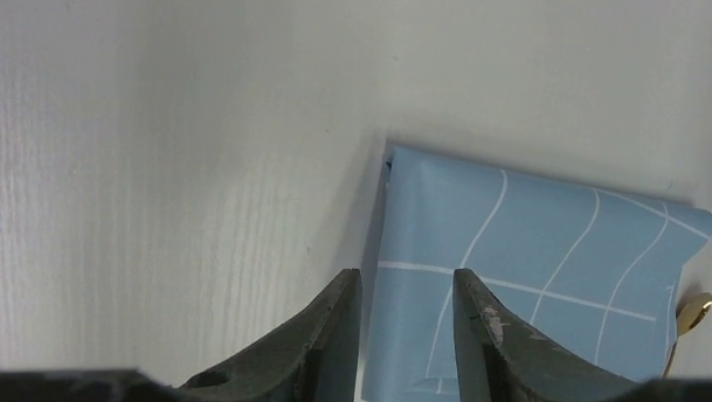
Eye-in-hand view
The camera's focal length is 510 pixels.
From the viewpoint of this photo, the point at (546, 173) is 30.9 cm away.
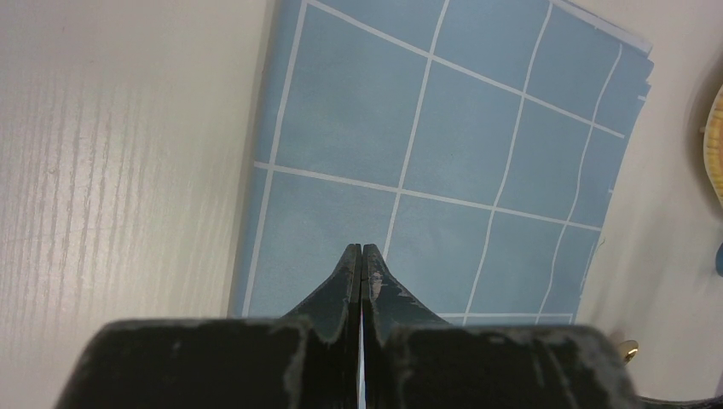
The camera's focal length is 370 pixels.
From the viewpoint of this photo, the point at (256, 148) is 19.0 cm away.
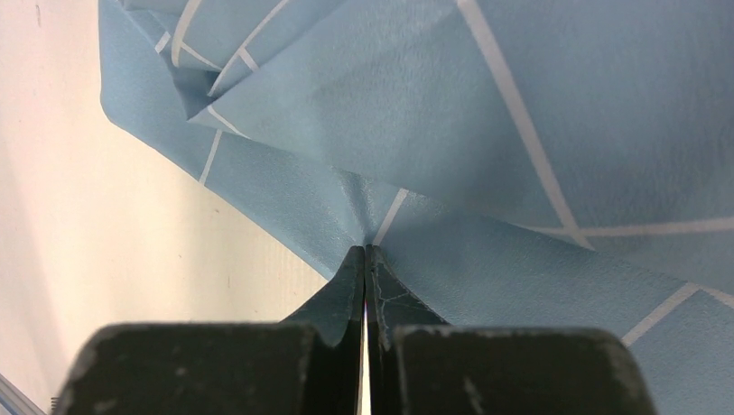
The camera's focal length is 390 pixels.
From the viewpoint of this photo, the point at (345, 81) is 12.7 cm away.
